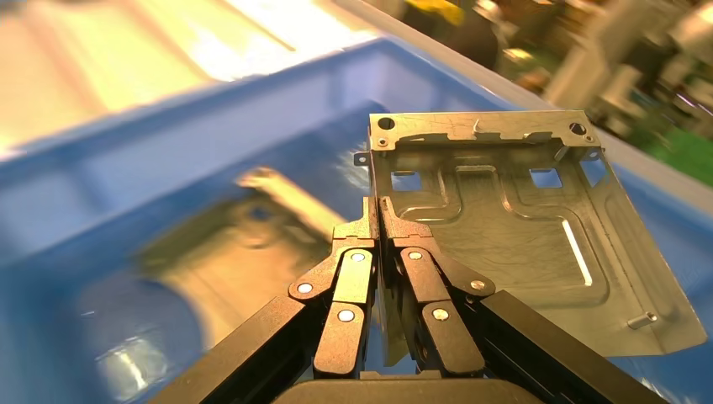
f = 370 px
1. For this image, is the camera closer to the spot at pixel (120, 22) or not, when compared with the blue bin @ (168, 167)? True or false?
false
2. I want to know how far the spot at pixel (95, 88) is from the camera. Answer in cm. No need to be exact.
36 cm
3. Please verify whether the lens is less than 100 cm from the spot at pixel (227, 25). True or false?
true
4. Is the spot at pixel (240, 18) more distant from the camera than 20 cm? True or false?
true
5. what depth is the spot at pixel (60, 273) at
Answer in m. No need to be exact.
0.23 m
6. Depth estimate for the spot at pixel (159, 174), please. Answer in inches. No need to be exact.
11 in
